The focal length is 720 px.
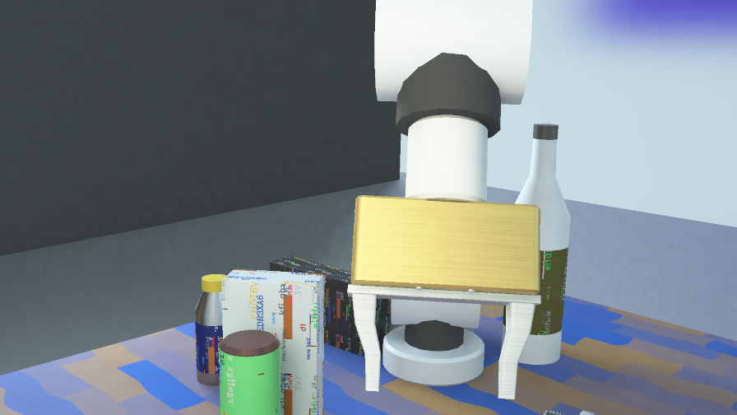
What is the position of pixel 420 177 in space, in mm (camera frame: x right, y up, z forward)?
(35, 20, 485)

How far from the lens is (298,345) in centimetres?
68.2

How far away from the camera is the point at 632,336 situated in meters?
1.023

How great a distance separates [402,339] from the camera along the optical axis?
2.959 feet

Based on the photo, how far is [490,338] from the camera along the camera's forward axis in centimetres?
100.6

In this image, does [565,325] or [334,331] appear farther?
[565,325]

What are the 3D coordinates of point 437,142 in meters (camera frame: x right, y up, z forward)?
(0.046, 0.044, 0.485)

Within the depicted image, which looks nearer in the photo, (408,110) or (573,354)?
(408,110)

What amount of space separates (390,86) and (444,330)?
43.0 centimetres

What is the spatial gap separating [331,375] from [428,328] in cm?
13.3

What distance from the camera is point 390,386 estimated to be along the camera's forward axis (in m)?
0.851

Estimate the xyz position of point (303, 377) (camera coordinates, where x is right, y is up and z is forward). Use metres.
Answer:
(-0.061, -0.162, 0.688)

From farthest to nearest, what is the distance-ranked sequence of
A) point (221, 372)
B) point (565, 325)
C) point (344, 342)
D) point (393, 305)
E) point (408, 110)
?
point (565, 325), point (344, 342), point (393, 305), point (221, 372), point (408, 110)

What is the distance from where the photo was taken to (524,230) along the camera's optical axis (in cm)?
47.6

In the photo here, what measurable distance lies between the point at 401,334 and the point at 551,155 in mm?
292

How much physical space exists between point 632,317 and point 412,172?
73.6 cm

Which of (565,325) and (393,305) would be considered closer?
(393,305)

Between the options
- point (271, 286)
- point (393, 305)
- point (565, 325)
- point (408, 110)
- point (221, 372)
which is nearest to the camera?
point (408, 110)

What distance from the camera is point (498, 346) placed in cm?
97.8

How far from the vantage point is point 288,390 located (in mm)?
693

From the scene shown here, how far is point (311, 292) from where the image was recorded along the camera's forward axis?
0.670 meters

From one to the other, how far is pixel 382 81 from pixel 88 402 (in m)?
0.527

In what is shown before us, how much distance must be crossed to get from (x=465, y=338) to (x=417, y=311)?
3.81 inches
